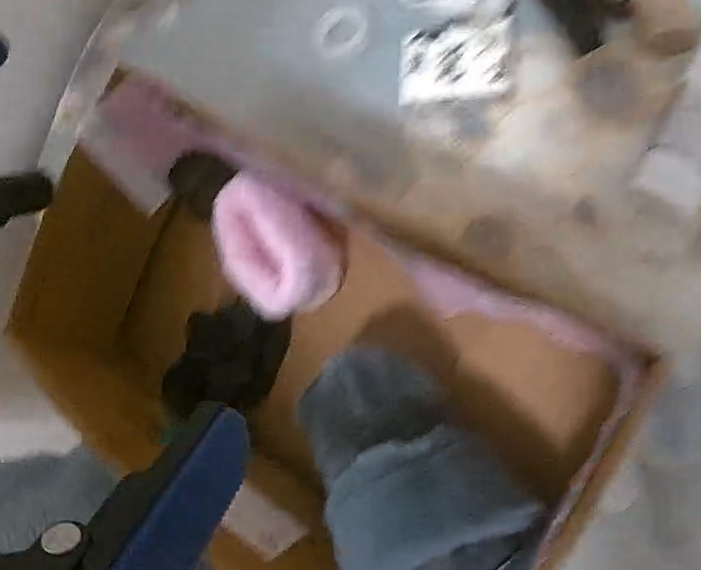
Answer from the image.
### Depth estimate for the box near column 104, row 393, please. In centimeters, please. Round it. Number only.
33

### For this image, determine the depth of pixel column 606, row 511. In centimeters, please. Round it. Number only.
25

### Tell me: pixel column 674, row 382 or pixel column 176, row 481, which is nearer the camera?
pixel column 176, row 481

